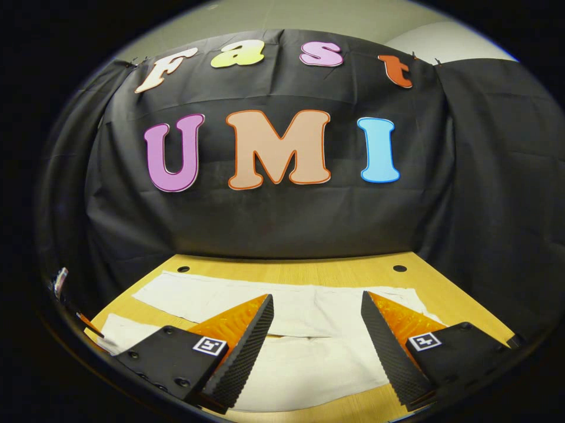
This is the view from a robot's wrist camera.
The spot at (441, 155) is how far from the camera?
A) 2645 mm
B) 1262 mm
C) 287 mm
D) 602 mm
D

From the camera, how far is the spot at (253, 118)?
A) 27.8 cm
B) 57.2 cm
B

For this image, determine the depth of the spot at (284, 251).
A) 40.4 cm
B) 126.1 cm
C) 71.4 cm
C

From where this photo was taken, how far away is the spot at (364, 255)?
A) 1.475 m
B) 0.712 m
B

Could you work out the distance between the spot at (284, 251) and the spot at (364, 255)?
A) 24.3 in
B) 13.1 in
B

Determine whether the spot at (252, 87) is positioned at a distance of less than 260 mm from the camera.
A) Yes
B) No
B

